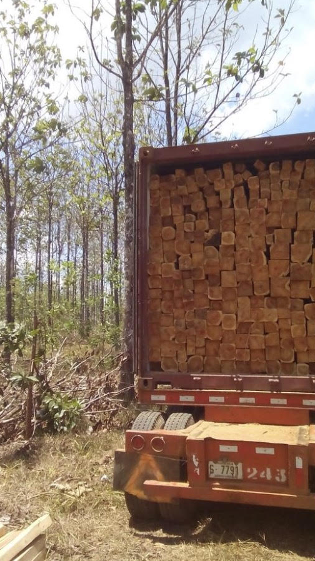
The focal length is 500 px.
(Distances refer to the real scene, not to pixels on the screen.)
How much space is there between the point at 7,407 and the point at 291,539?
14.2 feet

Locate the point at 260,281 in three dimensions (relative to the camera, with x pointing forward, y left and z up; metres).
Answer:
(4.79, -1.00, -0.01)

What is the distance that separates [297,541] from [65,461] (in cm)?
297

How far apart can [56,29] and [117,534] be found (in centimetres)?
1061

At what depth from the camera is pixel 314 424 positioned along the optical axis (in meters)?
4.62

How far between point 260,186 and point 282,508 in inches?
124

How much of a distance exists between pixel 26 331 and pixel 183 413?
9.33 ft

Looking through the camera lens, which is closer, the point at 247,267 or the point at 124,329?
the point at 247,267

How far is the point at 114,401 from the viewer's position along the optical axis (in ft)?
25.4

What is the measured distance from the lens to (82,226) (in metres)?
23.7

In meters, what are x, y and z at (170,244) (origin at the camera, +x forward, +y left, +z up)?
(5.16, -0.14, 0.37)

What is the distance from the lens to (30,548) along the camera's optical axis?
3770mm

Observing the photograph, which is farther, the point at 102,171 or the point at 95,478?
the point at 102,171

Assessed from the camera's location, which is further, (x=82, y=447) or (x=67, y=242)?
(x=67, y=242)

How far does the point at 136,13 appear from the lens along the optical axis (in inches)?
357

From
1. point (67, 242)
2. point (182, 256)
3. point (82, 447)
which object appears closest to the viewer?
point (182, 256)

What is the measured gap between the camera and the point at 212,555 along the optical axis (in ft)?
12.8

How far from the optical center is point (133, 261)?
5.48 meters

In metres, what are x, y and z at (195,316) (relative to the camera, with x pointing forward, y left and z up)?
(5.05, -0.38, -0.37)

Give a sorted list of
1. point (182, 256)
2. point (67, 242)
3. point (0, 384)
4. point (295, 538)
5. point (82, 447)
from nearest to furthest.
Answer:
point (295, 538)
point (182, 256)
point (82, 447)
point (0, 384)
point (67, 242)

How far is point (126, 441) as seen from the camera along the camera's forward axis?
4.64 meters

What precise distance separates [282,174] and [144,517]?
351 cm

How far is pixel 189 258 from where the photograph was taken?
5.06 metres
